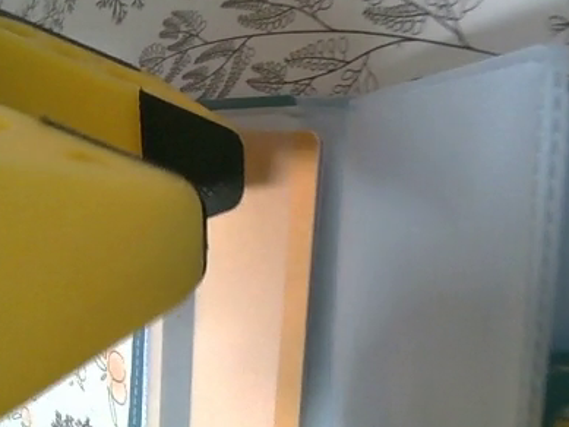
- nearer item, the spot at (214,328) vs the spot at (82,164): the spot at (82,164)
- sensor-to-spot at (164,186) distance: 0.069m
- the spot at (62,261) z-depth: 0.062m
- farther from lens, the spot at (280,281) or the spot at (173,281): the spot at (280,281)
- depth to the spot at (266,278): 0.122m
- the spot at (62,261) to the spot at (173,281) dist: 0.015m
